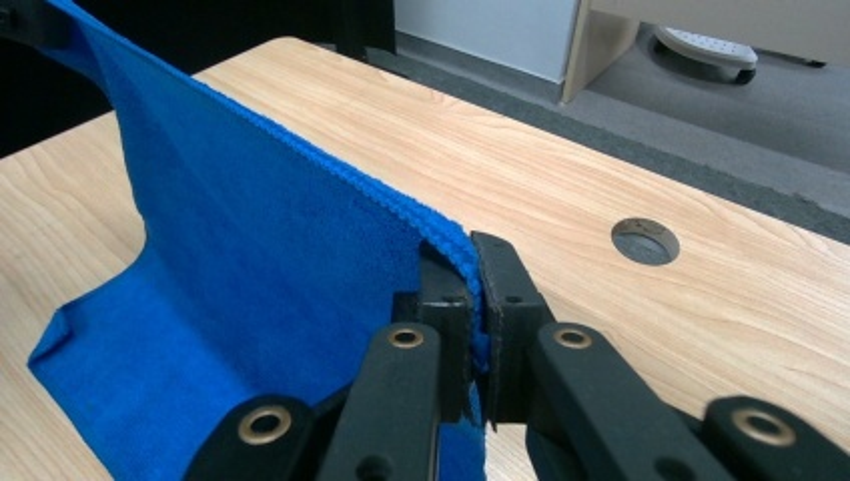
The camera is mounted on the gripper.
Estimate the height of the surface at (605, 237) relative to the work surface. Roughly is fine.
0 centimetres
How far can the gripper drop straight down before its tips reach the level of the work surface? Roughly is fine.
17 centimetres
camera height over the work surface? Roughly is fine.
26 centimetres
